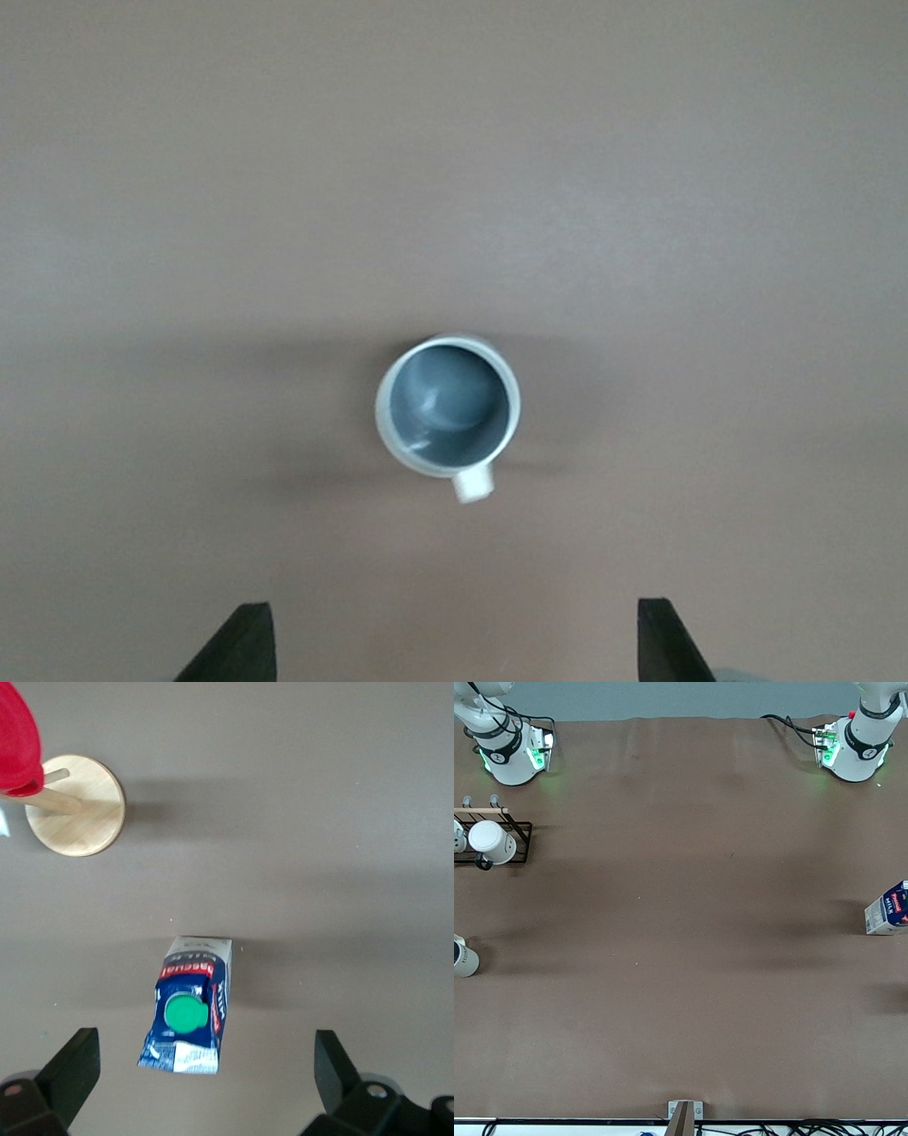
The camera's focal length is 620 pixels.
Prompt: Is 0.5 metres more than the distance from the fingertips to the cup at [449, 404]? True or false?
Response: true

